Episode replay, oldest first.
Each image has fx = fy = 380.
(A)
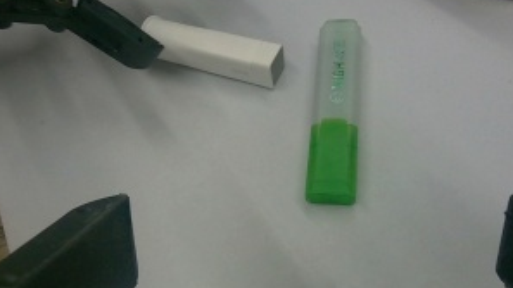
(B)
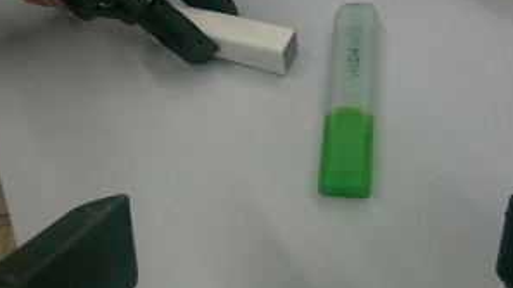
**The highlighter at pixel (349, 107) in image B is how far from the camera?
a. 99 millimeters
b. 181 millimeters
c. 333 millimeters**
b

